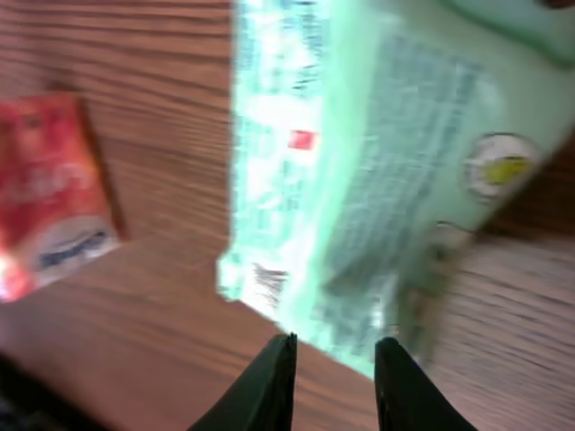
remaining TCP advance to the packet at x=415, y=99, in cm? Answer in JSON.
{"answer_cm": 2.4}
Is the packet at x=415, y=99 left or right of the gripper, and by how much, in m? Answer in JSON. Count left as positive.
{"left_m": -0.018}
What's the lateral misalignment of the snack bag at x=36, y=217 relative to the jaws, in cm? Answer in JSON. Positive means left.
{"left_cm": 11.9}
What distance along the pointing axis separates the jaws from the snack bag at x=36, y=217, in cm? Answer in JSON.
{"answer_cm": 6.5}
